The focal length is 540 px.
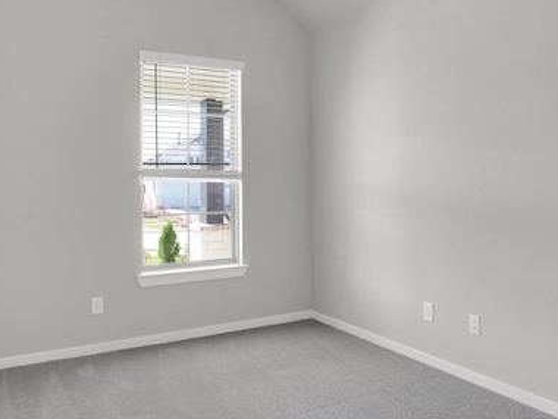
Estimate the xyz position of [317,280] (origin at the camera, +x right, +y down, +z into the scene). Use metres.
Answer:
(0.34, 0.62, 4.73)

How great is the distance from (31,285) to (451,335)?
2.79 metres

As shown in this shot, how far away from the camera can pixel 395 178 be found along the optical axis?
3838 mm

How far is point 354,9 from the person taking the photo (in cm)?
415

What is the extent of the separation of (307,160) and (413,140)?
127 cm

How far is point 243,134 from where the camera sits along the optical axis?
4.46 m

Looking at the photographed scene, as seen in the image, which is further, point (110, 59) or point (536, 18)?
point (110, 59)

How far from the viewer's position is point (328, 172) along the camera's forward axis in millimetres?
4558

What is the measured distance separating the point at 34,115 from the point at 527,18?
308 cm

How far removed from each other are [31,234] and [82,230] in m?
0.33

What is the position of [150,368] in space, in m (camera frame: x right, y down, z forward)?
(-0.84, 1.04, 3.54)

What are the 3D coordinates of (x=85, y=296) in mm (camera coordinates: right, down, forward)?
(-1365, 615, 3835)

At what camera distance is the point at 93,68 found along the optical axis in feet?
12.6

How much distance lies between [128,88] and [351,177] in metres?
1.80

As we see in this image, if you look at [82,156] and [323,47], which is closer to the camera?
[82,156]

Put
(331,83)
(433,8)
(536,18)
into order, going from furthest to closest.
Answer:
(331,83), (433,8), (536,18)

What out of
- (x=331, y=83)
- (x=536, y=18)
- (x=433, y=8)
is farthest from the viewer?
(x=331, y=83)

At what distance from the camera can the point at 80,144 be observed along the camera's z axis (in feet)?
12.5

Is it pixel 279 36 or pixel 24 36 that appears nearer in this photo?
pixel 24 36

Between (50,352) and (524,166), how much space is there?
10.6ft

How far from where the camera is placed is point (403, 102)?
12.3 feet

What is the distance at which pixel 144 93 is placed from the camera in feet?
13.5

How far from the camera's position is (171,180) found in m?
4.20
